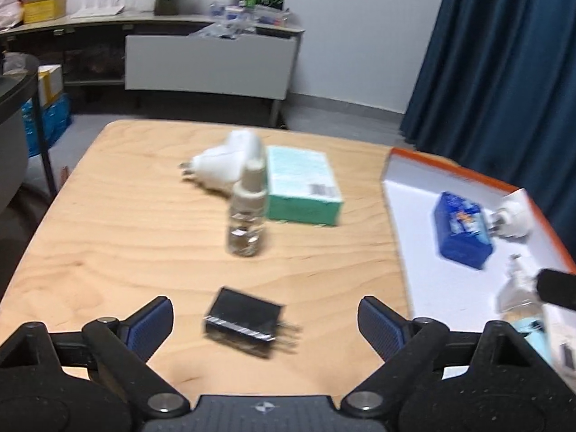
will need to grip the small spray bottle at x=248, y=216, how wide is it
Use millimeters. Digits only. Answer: 28
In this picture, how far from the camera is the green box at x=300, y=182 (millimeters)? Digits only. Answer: 326
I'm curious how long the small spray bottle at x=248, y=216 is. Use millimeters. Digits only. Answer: 80
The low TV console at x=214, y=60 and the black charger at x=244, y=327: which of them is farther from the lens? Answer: low TV console
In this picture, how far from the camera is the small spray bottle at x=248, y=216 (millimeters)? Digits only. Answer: 262
